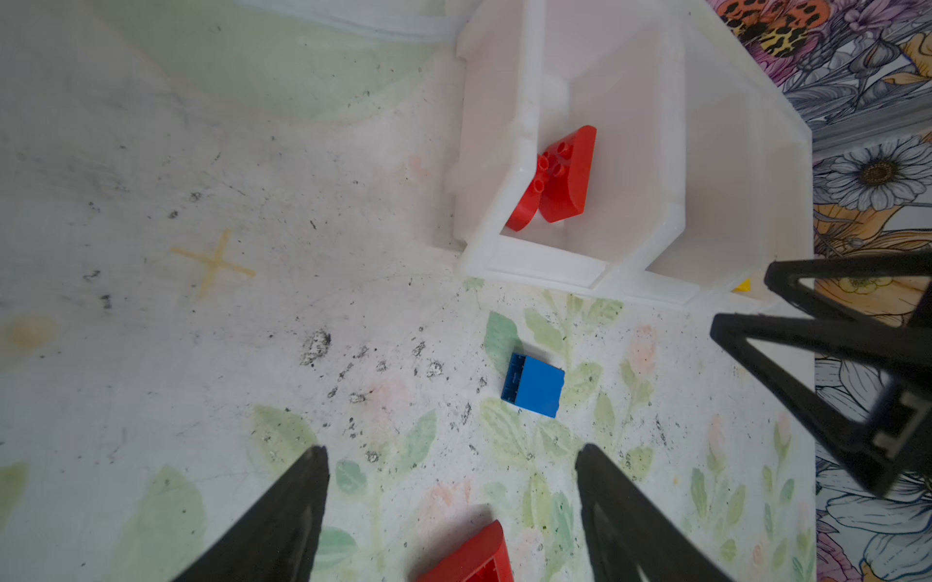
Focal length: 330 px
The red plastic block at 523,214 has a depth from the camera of 0.216 m.
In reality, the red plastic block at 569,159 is 0.028 m wide.
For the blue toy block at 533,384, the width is 0.040 m.
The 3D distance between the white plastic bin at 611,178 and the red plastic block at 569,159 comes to 0.030 m.
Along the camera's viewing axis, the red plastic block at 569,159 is 0.222 m out.
